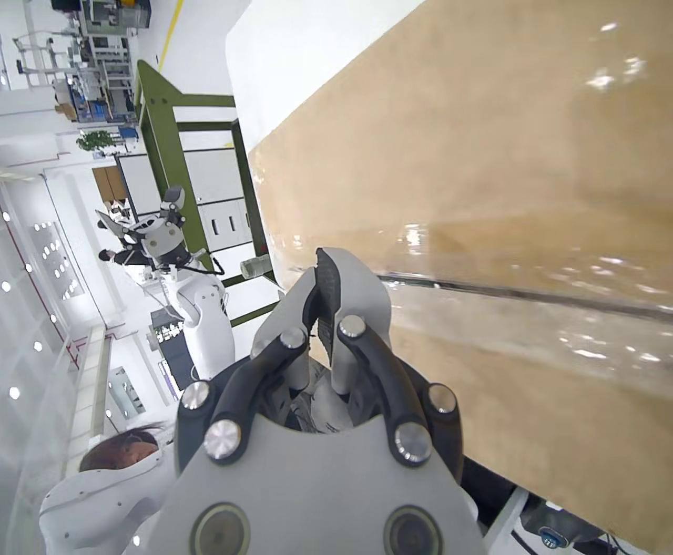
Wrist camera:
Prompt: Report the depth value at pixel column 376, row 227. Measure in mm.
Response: 148

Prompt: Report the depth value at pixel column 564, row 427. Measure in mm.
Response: 98

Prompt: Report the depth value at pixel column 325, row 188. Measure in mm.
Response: 172

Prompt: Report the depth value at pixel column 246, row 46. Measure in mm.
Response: 451

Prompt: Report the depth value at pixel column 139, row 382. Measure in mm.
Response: 5167

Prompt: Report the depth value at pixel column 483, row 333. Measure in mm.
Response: 117

